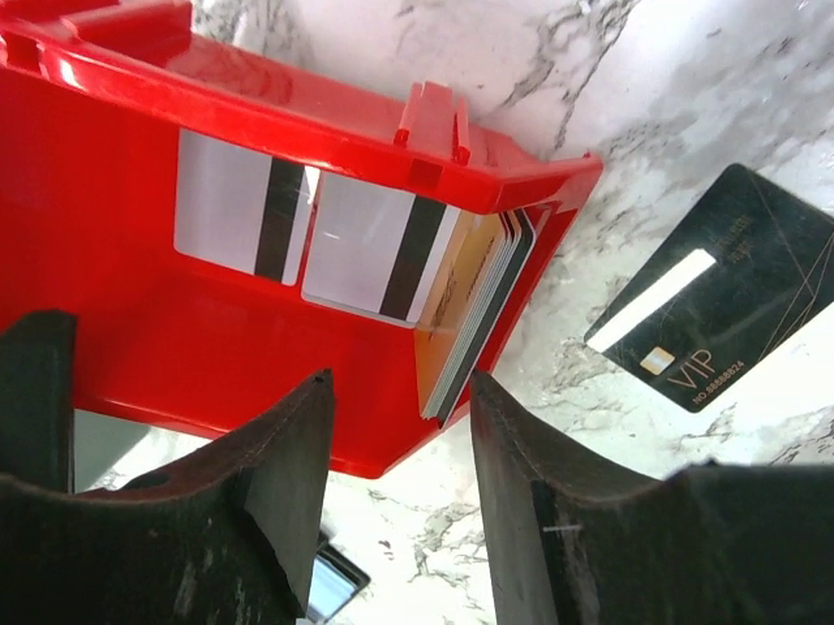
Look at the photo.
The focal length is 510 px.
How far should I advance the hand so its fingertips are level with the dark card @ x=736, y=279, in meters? 0.041 meters
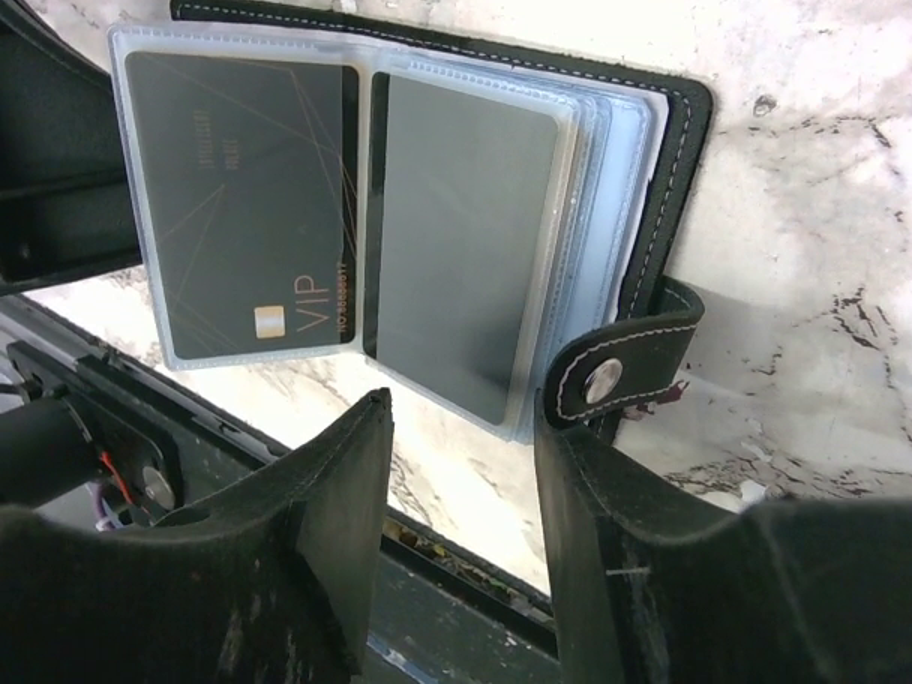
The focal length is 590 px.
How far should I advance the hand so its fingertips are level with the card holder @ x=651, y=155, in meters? 0.028 meters
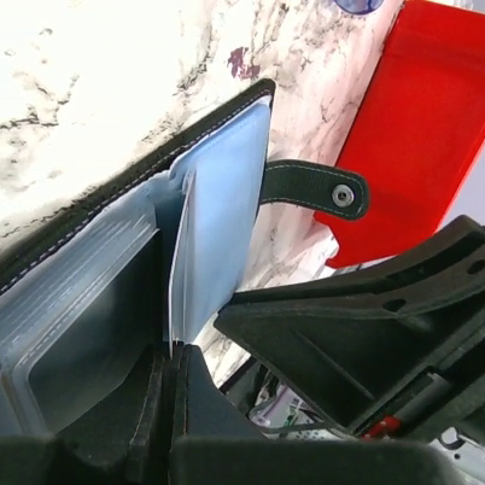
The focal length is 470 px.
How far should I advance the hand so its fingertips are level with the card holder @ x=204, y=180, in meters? 0.046 meters
